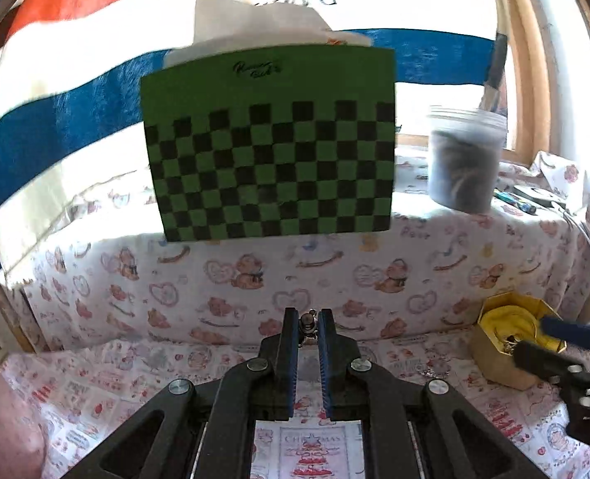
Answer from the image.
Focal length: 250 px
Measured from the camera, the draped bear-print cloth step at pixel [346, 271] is 8.7 in away.
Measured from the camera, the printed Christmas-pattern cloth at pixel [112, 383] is 7.8 in away.
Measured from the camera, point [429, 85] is 8.2 in away.
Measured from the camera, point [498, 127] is 6.4 in away.
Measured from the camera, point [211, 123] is 5.7 in away.
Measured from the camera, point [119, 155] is 7.1 in away.
